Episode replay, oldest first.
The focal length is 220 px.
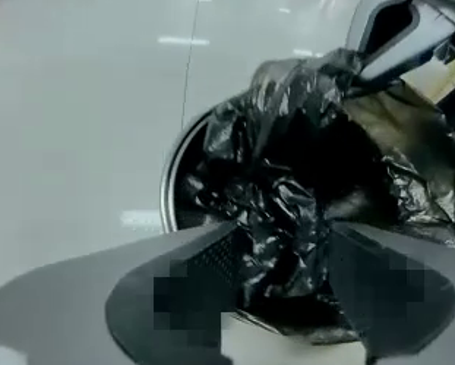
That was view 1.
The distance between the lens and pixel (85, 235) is 454mm.
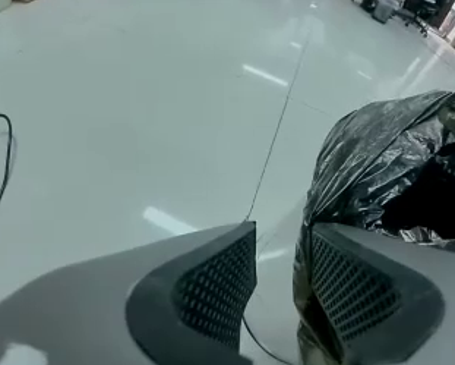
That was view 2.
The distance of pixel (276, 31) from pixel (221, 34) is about 299mm.
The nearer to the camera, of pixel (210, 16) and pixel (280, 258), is pixel (280, 258).
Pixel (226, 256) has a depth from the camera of 100mm.
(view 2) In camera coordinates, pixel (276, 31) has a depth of 843mm.
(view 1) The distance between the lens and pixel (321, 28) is 900mm.
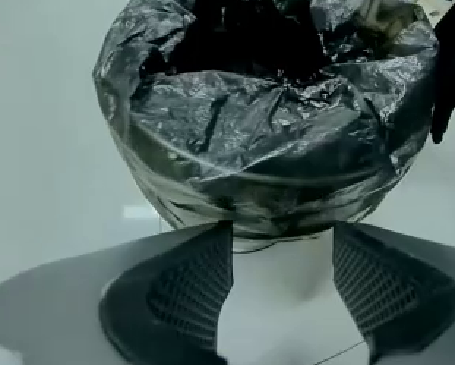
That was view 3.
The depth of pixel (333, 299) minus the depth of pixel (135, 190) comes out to -61mm.
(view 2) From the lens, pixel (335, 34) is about 1004mm away.
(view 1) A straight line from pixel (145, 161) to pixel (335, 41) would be 1024mm long.
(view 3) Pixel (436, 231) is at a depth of 389mm.
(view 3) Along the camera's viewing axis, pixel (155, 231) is 388mm out.
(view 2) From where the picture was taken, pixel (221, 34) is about 733mm away.
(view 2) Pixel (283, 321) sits 341mm from the camera.
